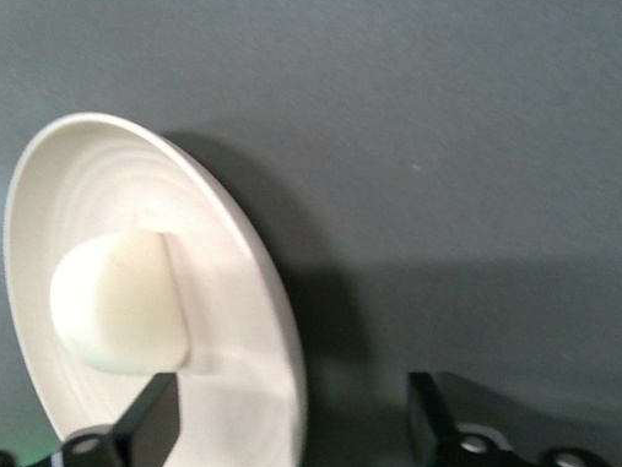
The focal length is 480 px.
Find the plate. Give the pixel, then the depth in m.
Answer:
(225,300), 0.194 m

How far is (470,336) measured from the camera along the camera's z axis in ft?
0.479

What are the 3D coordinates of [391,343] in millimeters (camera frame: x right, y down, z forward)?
(28, 38, 162)

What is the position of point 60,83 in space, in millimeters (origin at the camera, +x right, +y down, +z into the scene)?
(-128, -77, 241)

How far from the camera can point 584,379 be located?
0.130 meters

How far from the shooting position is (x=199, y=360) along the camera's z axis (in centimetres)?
21.3

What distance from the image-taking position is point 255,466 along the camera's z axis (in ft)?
0.652

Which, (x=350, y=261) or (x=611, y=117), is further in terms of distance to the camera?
(x=350, y=261)

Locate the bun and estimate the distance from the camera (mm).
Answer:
[114,300], 188 mm

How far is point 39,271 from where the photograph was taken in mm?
257

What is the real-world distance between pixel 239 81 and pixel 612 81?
0.119 meters

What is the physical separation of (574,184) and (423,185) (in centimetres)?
4.1

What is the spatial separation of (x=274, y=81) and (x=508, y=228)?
9.3 cm

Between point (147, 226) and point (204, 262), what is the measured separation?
3.8 cm

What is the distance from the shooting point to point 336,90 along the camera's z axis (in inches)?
6.06

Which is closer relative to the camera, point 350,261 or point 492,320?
point 492,320

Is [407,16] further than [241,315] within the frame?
No

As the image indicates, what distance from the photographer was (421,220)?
0.147m

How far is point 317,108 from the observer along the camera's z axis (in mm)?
159
